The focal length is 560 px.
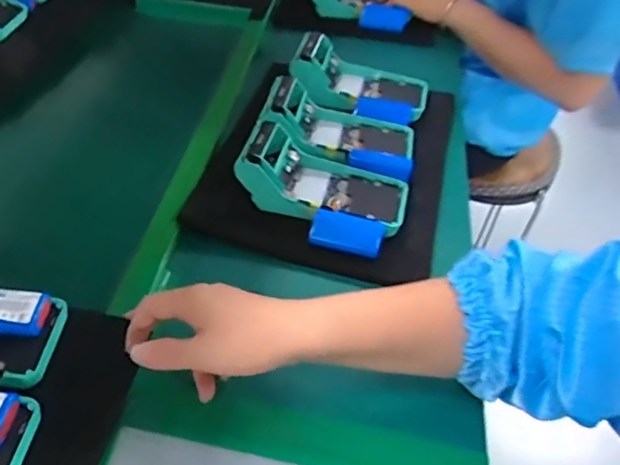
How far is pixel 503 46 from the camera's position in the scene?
813 millimetres

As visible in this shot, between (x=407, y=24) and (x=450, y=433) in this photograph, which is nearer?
(x=450, y=433)

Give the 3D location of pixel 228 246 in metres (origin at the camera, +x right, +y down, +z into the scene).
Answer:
(-0.081, 0.014, 0.552)

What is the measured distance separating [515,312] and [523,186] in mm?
799

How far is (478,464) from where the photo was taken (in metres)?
0.426

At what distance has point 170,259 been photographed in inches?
21.05

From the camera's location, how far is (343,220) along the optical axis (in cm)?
54.3

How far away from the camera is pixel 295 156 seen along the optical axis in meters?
0.596

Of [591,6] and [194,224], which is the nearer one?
[194,224]

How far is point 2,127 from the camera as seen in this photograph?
68.2cm

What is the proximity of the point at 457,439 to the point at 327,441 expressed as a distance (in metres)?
0.099

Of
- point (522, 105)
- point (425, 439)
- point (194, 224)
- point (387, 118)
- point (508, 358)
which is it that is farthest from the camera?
point (522, 105)

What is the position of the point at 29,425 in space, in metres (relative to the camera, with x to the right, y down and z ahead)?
(-0.191, 0.131, 0.372)

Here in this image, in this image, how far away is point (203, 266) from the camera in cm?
54.1

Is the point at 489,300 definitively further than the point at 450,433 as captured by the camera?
No

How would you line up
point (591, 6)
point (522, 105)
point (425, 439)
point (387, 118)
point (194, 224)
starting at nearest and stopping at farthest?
point (425, 439) → point (194, 224) → point (387, 118) → point (591, 6) → point (522, 105)

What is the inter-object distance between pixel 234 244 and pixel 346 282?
115 millimetres

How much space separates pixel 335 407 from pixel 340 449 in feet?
0.114

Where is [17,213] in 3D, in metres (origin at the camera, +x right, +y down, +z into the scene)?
(-0.385, -0.024, 0.717)

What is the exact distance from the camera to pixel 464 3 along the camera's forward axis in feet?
2.734

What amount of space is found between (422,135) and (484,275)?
351 mm

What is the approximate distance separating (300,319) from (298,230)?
184 millimetres

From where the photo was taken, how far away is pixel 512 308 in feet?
1.200
